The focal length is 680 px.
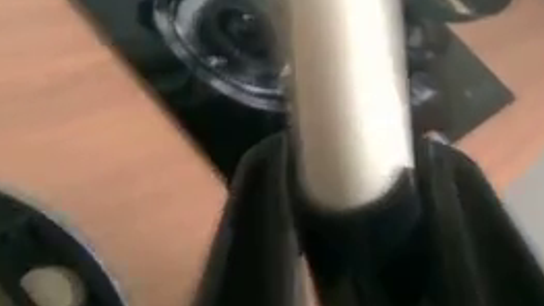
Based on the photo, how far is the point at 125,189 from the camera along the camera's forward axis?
563mm

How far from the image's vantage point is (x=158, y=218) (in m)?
0.56

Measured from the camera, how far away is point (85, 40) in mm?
658

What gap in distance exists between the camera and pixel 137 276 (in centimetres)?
50.9

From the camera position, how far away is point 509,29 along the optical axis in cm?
131.9

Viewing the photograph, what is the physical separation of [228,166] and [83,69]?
159 mm

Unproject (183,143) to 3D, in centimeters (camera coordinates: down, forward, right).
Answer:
(-0.8, 64.0, -8.3)

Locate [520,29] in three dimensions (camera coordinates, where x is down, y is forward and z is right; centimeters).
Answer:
(-24.9, 135.3, 50.1)

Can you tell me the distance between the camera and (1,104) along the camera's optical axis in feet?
1.80

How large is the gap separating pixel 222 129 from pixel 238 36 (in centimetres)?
14.5

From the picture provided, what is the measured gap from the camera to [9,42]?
600 millimetres

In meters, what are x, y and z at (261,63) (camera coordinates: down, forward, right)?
(-0.103, 0.784, -0.012)

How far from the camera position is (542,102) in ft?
3.85

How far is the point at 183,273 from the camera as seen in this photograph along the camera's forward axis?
0.53m
